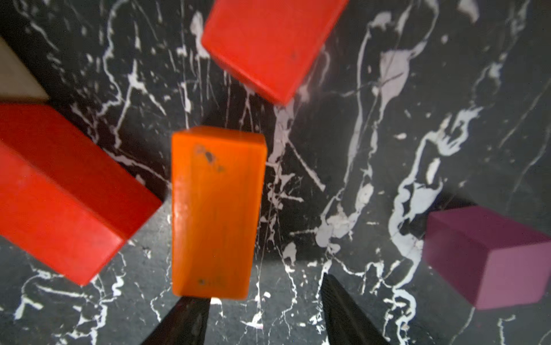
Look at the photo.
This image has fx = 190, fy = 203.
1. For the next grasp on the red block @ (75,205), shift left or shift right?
Easy: left.
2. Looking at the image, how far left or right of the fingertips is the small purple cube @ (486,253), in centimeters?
Probably 8.4 cm right.
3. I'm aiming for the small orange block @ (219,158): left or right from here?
Pretty sure it's left.
